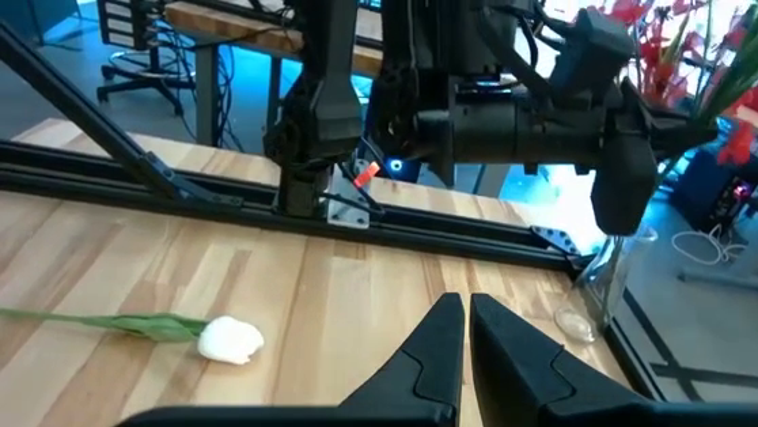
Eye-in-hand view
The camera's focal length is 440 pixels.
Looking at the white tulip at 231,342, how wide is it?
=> about 4.3 centimeters
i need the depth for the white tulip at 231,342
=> about 35.3 centimeters
